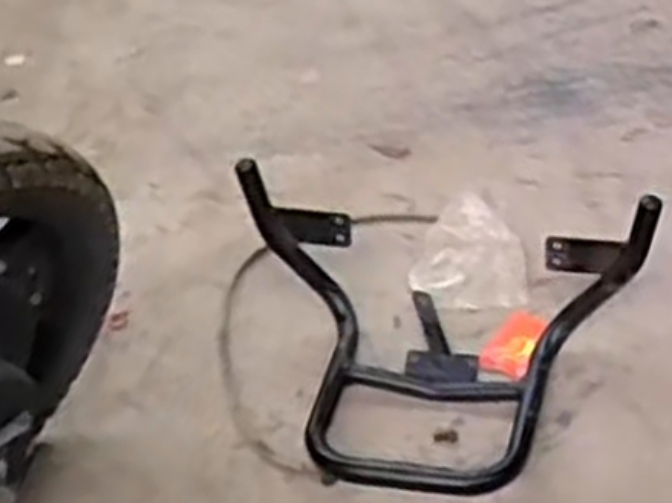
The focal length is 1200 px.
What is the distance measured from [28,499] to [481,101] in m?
0.605

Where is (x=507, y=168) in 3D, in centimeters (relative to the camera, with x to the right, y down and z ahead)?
(17.0, -8.2, 118.1)

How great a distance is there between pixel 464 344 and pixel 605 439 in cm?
14.6

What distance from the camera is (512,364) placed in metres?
0.982

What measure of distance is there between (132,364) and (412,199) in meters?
0.304

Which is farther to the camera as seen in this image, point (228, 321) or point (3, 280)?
point (228, 321)

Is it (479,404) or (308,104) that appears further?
(308,104)

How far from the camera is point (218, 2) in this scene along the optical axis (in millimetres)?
1445

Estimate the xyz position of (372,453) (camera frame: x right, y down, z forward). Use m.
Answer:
(0.029, 0.156, 0.939)

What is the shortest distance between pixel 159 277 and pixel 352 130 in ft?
0.848

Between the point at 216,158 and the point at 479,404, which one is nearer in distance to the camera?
the point at 479,404

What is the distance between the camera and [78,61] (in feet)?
4.562

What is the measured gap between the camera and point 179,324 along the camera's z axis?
1.074 m

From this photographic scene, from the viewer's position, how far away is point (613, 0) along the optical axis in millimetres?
1377

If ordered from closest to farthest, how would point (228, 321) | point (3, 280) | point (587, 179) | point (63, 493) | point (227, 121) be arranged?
1. point (3, 280)
2. point (63, 493)
3. point (228, 321)
4. point (587, 179)
5. point (227, 121)

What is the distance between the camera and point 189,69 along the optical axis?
1355mm

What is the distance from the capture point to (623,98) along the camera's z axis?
1243mm

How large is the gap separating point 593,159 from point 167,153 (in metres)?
0.432

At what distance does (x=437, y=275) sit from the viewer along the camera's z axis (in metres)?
1.071

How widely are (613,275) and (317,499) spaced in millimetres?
283

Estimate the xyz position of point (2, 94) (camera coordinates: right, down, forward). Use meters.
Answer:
(-0.367, -0.176, 1.371)

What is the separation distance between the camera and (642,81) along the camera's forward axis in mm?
1266

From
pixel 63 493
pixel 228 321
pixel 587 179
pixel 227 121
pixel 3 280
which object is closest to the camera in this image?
pixel 3 280
